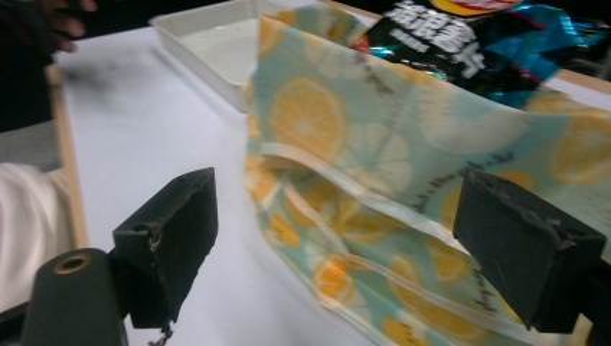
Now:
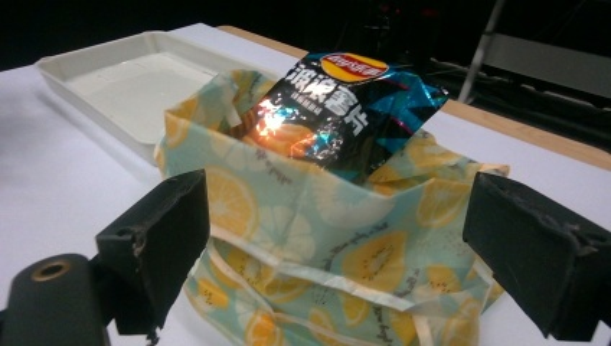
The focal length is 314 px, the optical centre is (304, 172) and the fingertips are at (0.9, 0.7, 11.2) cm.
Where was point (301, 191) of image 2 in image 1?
[404, 104]
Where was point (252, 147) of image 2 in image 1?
[352, 50]
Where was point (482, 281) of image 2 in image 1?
out of view
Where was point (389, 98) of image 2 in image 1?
[515, 41]
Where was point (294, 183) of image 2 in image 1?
[396, 95]
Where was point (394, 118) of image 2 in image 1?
[517, 66]
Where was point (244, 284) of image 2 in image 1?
[318, 222]
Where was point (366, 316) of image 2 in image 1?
[463, 276]
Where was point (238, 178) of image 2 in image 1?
[330, 89]
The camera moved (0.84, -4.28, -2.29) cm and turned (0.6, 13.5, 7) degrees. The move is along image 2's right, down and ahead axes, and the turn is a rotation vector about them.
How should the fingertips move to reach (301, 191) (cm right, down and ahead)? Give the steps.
Match in image 1: (404, 104)
Lens distortion: small
With the camera's turn undone = (404, 104) rotated by (-0.6, -13.5, -7) degrees = (319, 103)
Shift in y = 103 − 191 = -88 px
Pixels from centre = 103 − 172 = -69 px
Depth = (focal length × move down − pixels from centre × move ahead) / shift = (314 × (-4.28) − (-69) × (-2.29)) / (-88) = (-1343.92 − 158.01) / (-88) = -1501.93 / (-88) = 17.1 cm
Right of the camera = (x − centre x) × depth / focal length = (301 − 304) × 17.1 / 314 = -0.2 cm
Down from the camera = (y − centre y) × depth / focal length = (191 − 172) × 17.1 / 314 = 1.0 cm
Offset = (right, down, depth) − fingertips = (-0.2, 1.0, 17.1) − (0.9, 0.7, 11.2) = (-1.1, 0.3, 5.9) cm
Between the fingers? no
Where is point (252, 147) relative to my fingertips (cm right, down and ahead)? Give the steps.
Match in image 1: (352, 50)
Lens distortion: small
With the camera's turn undone = (352, 50) rotated by (-0.6, -13.5, -7) degrees = (263, 54)
Shift in y = 54 − 147 = -93 px
Pixels from centre = 54 − 172 = -118 px
Depth = (focal length × move down − pixels from centre × move ahead) / shift = (314 × (-4.28) − (-118) × (-2.29)) / (-93) = (-1343.92 − 270.22) / (-93) = -1614.14 / (-93) = 17.4 cm
Right of the camera = (x − centre x) × depth / focal length = (252 − 304) × 17.4 / 314 = -2.9 cm
Down from the camera = (y − centre y) × depth / focal length = (147 − 172) × 17.4 / 314 = -1.4 cm
Offset = (right, down, depth) − fingertips = (-2.9, -1.4, 17.4) − (0.9, 0.7, 11.2) = (-3.8, -2.1, 6.2) cm
Between the fingers? no
